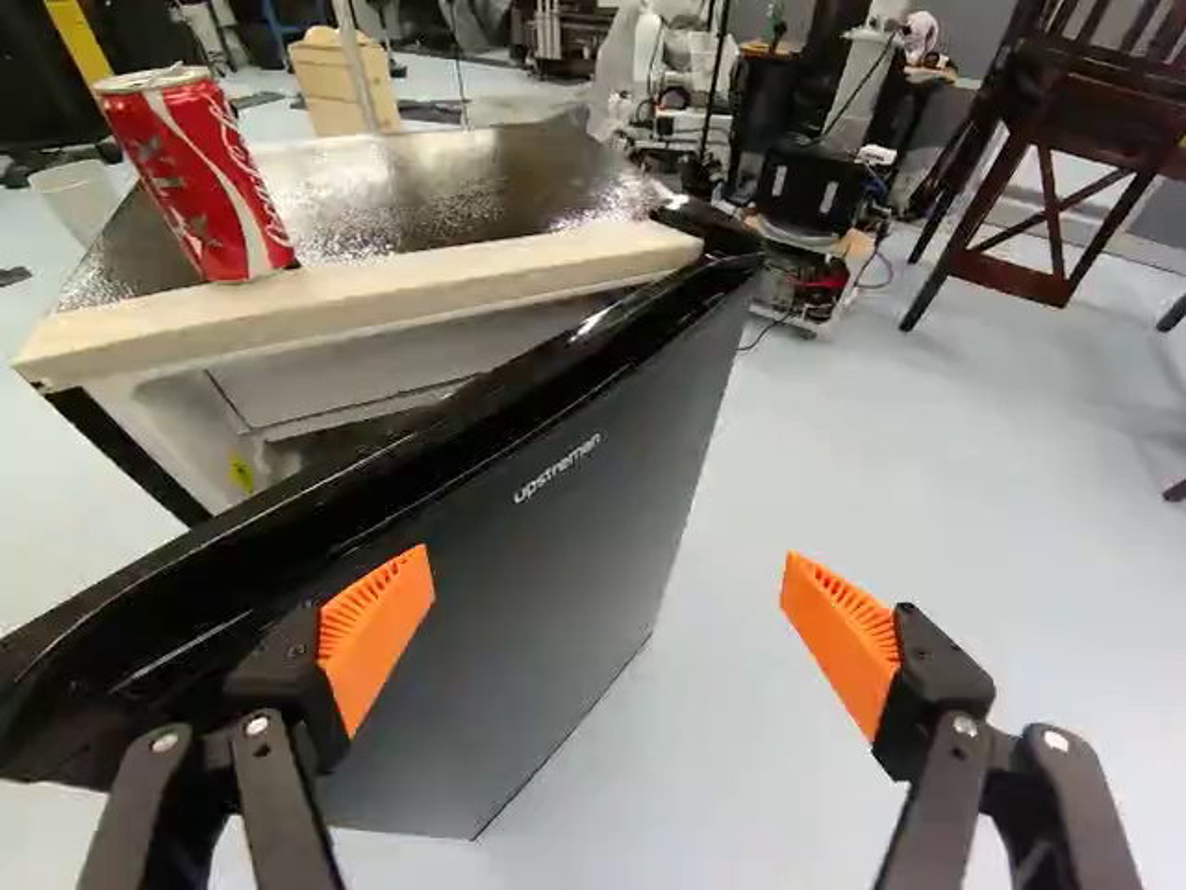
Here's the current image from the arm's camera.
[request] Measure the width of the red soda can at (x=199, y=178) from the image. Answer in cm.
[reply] 5.7 cm.
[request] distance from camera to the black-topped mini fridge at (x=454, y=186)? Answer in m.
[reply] 0.410 m.
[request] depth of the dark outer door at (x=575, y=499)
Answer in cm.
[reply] 32.9 cm.
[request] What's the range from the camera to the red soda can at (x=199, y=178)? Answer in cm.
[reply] 23.4 cm.
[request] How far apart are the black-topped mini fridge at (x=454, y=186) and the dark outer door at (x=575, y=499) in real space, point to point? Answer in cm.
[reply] 31.9 cm.
